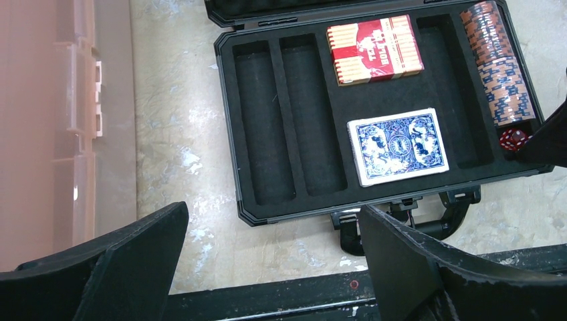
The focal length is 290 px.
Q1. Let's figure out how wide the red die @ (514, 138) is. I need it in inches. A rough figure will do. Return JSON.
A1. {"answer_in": 1}

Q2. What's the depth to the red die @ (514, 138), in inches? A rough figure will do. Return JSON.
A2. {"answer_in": 12}

